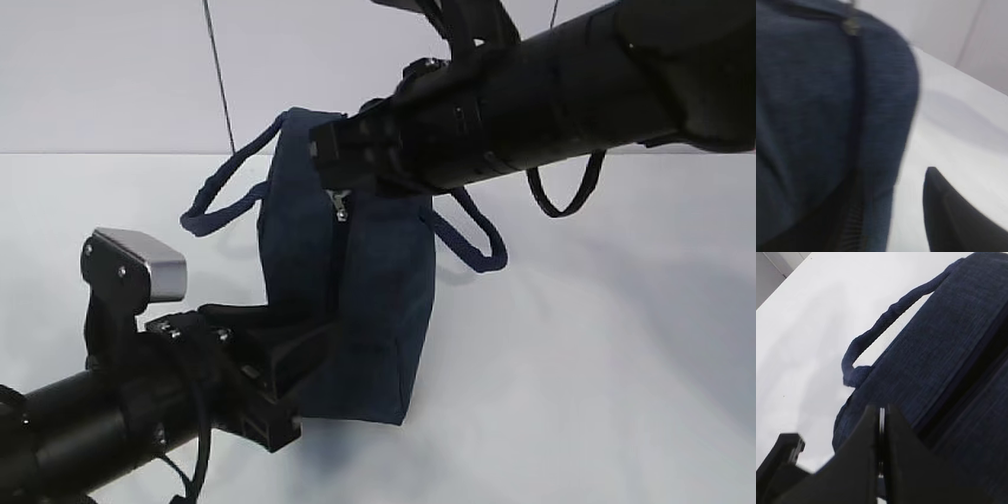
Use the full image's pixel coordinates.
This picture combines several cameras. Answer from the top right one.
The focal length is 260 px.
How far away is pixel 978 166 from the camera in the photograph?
35.0 cm

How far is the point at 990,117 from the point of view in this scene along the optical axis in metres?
0.49

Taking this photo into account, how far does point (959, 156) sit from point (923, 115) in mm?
91

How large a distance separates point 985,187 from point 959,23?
0.52 meters

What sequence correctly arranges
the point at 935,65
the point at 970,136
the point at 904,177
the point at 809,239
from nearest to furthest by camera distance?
the point at 809,239 < the point at 904,177 < the point at 970,136 < the point at 935,65

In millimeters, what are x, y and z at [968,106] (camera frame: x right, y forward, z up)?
(168, 497, 37)

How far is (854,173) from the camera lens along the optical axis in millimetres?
108

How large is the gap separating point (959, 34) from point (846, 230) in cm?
72.5

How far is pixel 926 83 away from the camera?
52.5cm

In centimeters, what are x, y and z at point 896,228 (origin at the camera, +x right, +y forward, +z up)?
(1.3, 23.4, -9.1)

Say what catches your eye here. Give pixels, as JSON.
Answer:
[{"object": "bag", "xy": [790, 105]}]

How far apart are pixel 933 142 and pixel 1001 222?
127 mm

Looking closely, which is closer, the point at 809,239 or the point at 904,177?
the point at 809,239

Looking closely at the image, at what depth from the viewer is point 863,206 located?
11.1 centimetres

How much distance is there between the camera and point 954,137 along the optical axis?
15.31 inches

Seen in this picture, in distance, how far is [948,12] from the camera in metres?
0.68

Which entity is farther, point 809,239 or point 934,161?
point 934,161

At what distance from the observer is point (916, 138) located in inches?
14.02
